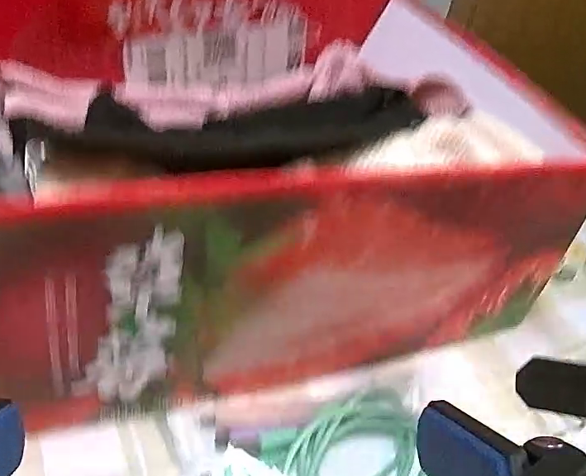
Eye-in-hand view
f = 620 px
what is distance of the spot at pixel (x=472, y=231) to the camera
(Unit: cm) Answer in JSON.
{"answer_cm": 26.5}
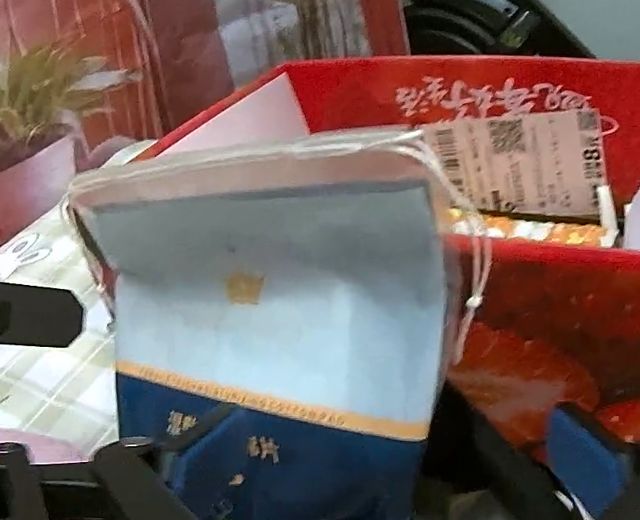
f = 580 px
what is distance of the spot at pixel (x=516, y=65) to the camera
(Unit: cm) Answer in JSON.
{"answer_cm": 35.9}
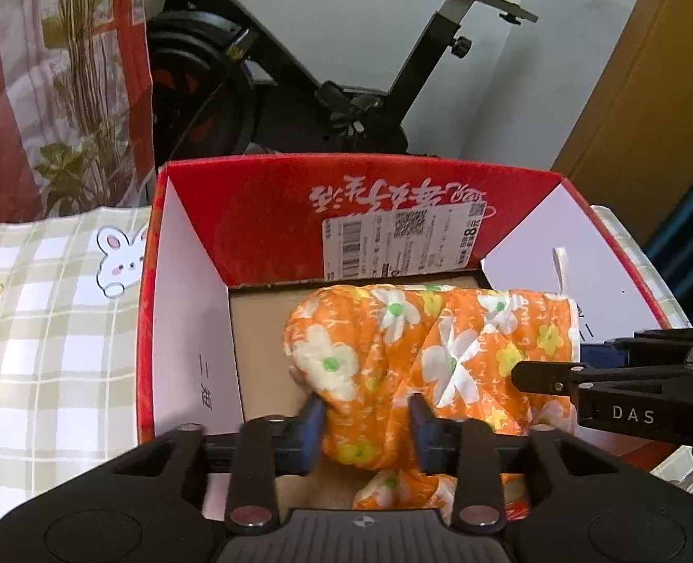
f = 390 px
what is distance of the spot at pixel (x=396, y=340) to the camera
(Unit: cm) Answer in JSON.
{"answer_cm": 15.6}
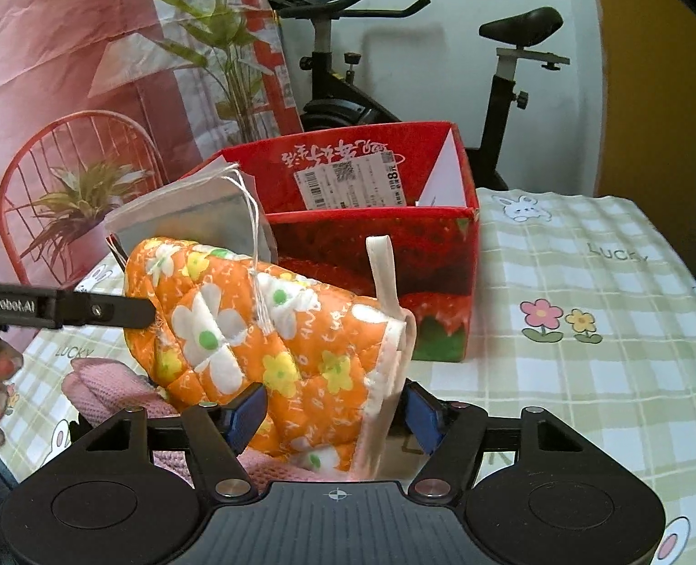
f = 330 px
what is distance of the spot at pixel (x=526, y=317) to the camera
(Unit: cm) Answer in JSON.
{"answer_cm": 27.1}
